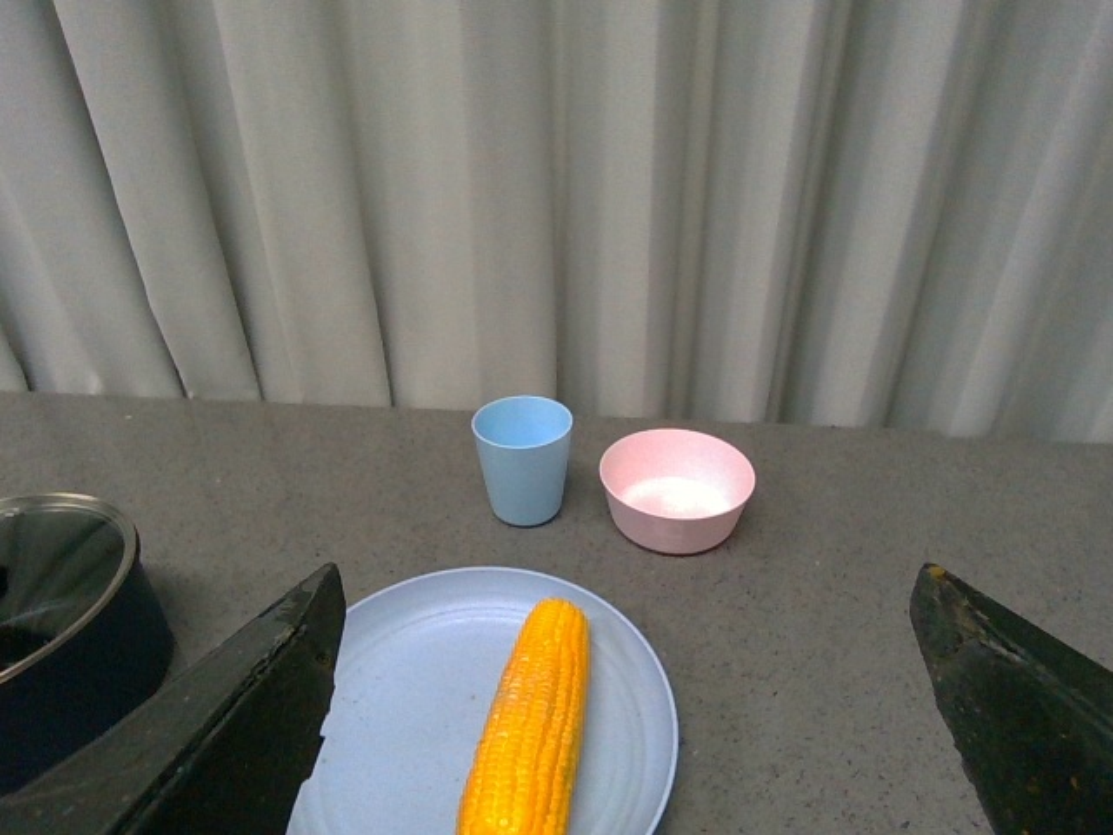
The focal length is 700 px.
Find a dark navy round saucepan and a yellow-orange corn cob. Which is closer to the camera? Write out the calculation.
Dark navy round saucepan: at (87, 642), depth ≈ 36.0 cm
Yellow-orange corn cob: at (519, 787), depth ≈ 30.9 cm
Comparison: 30.9 < 36.0
Closer to the camera: yellow-orange corn cob
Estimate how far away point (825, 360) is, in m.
0.674
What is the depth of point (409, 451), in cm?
64.9
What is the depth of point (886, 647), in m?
0.439
